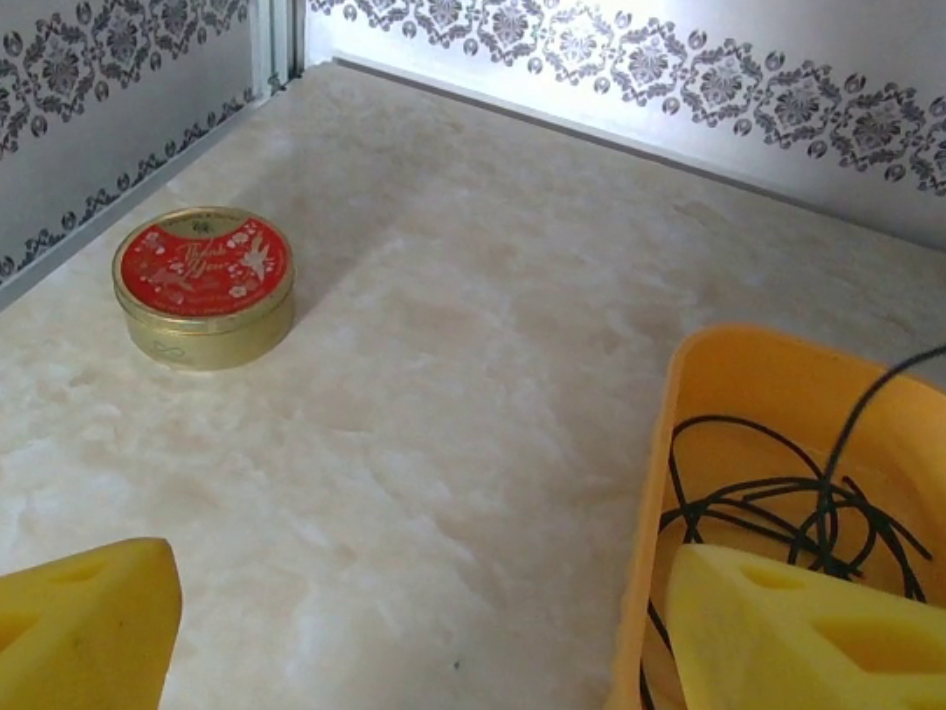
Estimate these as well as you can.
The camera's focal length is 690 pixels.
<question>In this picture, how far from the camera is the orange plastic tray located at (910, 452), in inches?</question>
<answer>13.7 in.</answer>
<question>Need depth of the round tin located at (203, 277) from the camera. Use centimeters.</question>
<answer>The camera is 37.2 cm from the round tin located at (203, 277).</answer>
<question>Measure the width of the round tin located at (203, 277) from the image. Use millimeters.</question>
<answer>Maybe 91 mm.</answer>
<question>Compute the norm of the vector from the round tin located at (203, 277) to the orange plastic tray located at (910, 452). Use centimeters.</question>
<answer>Best guess: 38.0 cm.</answer>
